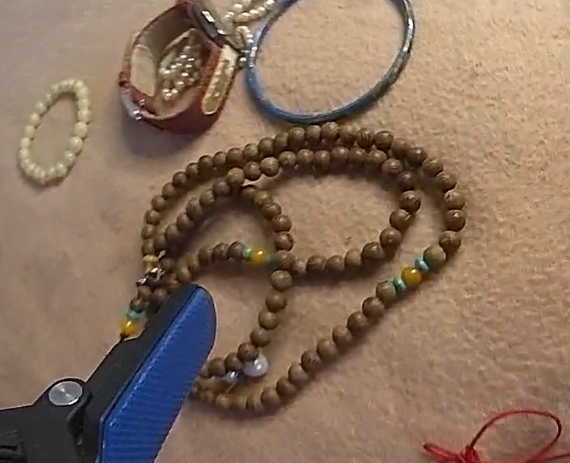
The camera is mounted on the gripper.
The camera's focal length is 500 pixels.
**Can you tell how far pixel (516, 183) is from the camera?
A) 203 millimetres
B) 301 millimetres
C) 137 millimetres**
C) 137 millimetres

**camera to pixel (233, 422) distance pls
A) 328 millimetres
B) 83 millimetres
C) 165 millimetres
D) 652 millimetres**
C) 165 millimetres

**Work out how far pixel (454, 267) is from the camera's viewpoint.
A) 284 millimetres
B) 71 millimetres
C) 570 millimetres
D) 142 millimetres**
D) 142 millimetres

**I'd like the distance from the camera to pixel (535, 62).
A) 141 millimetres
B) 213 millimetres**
A) 141 millimetres

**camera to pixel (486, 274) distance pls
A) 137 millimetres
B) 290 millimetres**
A) 137 millimetres

